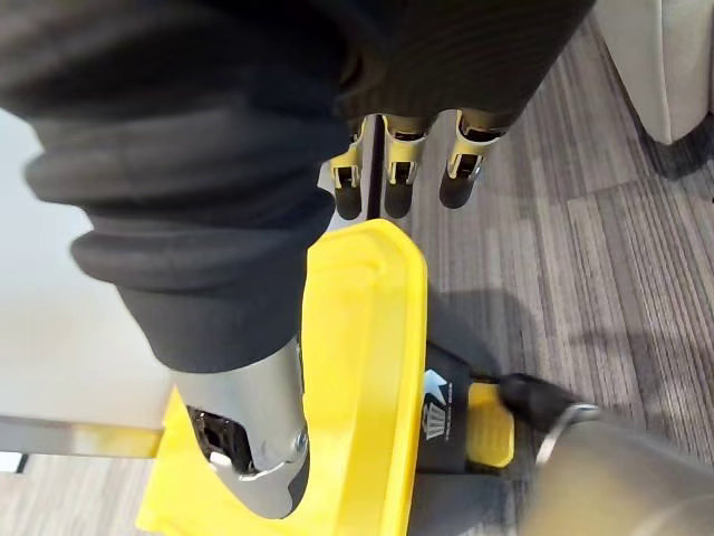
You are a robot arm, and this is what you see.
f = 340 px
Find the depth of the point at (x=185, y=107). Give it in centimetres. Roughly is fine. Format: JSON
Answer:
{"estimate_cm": 4}
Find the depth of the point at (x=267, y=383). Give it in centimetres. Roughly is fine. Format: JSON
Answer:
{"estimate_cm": 6}
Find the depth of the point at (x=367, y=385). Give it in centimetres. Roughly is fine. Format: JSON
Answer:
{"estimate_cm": 27}
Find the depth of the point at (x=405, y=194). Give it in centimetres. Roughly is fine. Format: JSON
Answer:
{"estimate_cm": 18}
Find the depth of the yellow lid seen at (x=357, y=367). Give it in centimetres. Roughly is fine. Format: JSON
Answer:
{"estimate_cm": 28}
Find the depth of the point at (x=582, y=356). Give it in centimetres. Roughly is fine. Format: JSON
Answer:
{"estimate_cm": 53}
